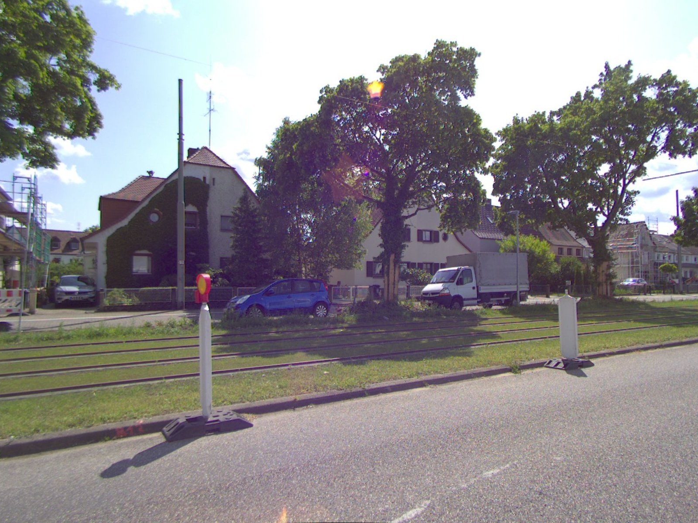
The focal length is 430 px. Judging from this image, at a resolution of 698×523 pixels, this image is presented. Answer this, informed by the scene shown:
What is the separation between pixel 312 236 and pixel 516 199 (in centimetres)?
1217

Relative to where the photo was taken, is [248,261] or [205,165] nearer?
[248,261]

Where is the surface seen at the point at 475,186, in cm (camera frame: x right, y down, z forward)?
(575, -328, 1970)

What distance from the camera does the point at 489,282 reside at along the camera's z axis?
21292mm

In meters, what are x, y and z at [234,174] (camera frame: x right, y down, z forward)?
(-7.71, -5.65, 28.78)

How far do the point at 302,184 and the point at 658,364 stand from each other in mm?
19469

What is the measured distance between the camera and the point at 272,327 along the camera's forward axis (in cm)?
1264

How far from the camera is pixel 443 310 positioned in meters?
17.3

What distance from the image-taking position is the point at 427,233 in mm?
37935

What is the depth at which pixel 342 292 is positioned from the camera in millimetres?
26097

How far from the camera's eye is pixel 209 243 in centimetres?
2781

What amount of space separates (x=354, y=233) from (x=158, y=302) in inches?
437

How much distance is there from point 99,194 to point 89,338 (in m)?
19.0

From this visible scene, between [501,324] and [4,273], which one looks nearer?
[501,324]

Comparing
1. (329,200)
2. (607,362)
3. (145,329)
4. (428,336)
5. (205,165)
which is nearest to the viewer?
(607,362)

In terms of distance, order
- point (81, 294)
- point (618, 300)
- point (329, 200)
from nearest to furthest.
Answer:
point (329, 200) → point (81, 294) → point (618, 300)

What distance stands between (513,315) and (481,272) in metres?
4.50

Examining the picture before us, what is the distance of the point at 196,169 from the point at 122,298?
34.3 ft

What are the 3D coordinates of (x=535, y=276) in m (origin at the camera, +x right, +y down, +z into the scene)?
(20.28, 1.52, 47.28)

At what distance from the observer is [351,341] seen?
988cm

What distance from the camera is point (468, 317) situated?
15.9 meters

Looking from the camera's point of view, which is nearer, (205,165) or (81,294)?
(81,294)

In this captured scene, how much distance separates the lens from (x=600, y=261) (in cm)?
2716
